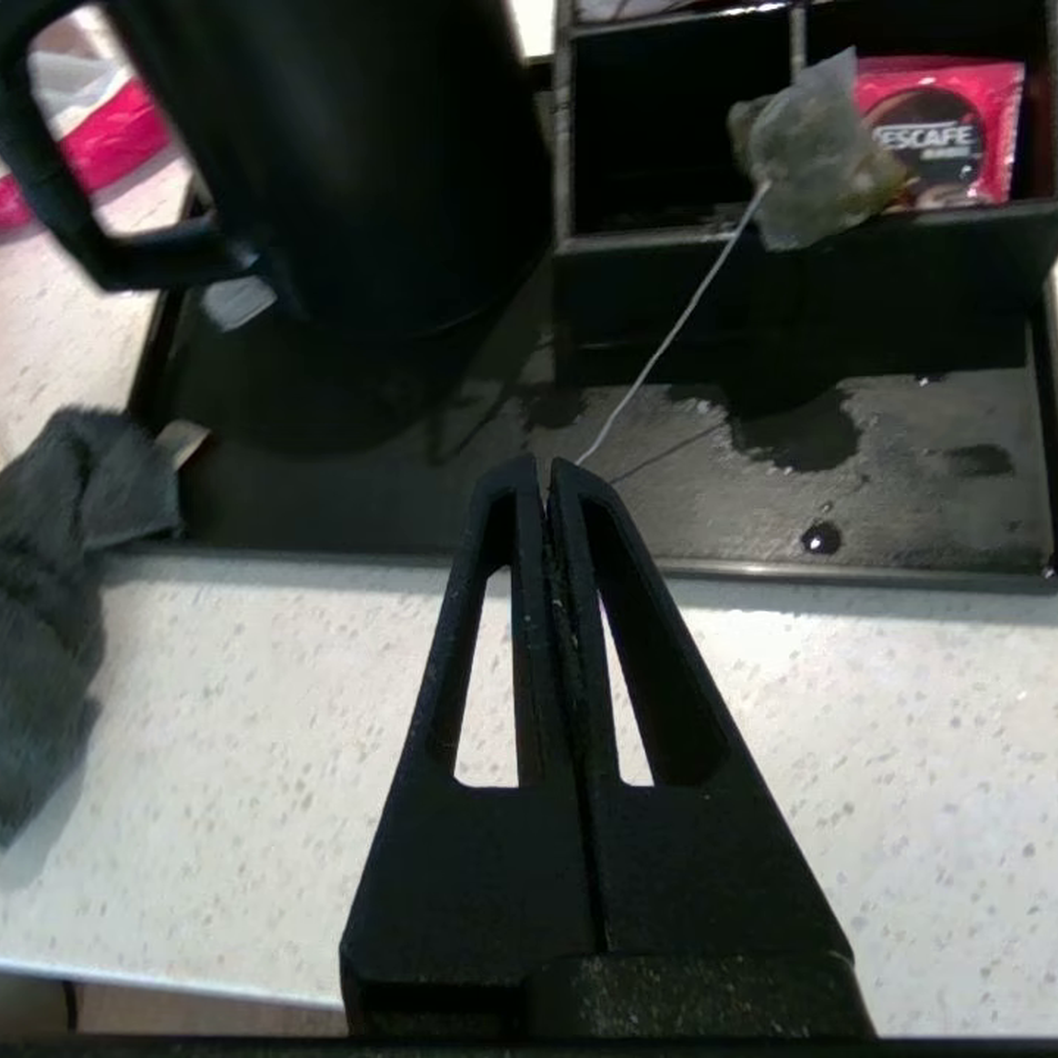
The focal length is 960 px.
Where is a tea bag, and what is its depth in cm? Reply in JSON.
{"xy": [808, 156], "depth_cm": 28.0}
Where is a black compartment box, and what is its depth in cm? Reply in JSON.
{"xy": [926, 269], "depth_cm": 31.8}
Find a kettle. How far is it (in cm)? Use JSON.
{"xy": [351, 112], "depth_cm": 30.2}
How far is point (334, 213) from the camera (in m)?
0.334
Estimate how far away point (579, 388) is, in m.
0.372
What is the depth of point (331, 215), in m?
0.334
